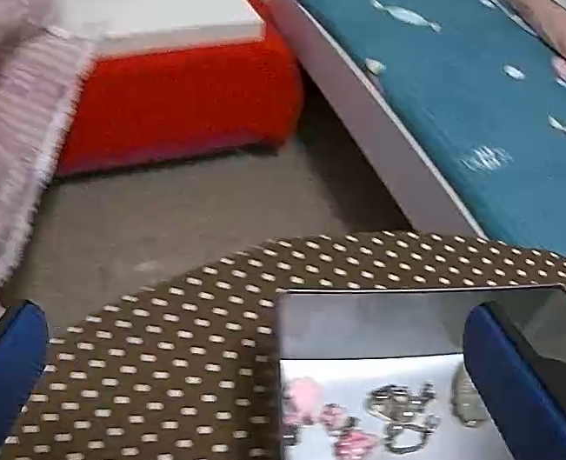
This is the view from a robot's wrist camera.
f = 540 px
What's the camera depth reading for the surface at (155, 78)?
Roughly 109.3 centimeters

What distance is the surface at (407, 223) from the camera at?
Roughly 131.9 centimeters

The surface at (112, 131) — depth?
Roughly 114.9 centimeters

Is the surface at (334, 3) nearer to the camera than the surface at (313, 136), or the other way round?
The surface at (334, 3)

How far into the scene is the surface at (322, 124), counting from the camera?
Roughly 153.2 centimeters

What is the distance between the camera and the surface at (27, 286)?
Roughly 105.2 centimeters

